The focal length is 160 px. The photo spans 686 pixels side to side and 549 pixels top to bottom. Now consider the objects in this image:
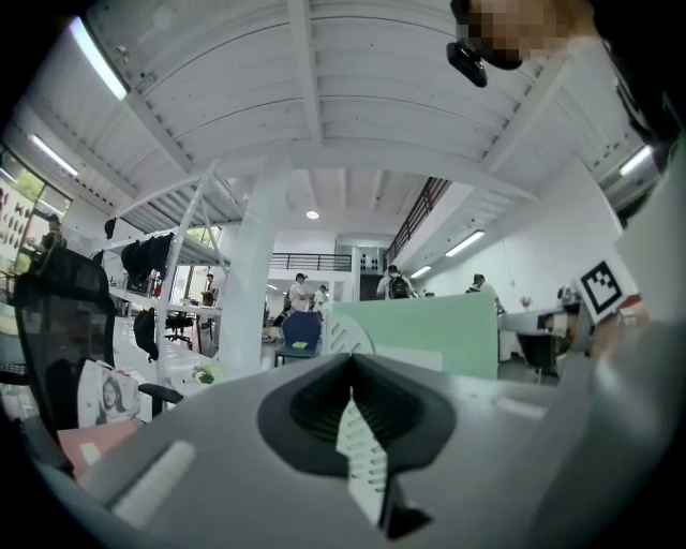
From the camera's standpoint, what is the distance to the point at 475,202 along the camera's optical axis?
187.6 cm

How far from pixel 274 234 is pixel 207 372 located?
3.745 ft

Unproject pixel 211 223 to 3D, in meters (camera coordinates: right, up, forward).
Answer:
(-1.361, 0.509, 1.322)

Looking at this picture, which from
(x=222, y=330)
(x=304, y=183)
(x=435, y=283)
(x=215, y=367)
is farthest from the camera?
(x=304, y=183)

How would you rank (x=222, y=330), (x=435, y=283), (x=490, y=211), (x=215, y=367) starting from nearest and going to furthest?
(x=215, y=367)
(x=222, y=330)
(x=490, y=211)
(x=435, y=283)

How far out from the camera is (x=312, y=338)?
1668 mm

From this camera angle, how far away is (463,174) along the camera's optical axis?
1.463 meters

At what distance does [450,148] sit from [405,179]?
15.489 ft

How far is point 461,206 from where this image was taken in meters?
2.012

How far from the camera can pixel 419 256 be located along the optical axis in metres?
3.944

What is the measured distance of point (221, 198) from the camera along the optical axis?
1.025m

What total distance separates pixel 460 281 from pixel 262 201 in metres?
4.342

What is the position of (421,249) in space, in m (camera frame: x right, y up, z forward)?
(1.763, 0.573, 3.562)

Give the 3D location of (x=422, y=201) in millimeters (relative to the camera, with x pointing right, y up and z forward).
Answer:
(1819, 1734, 3454)

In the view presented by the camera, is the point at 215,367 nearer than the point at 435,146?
Yes

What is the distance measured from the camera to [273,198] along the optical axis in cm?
128.7

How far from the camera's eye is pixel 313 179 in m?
5.934

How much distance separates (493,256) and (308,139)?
3.632m

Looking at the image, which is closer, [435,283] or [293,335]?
[293,335]

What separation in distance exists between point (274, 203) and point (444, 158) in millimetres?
1880

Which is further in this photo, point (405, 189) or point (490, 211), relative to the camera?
point (405, 189)

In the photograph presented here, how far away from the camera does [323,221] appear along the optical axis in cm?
761.0

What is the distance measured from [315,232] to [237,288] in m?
6.832
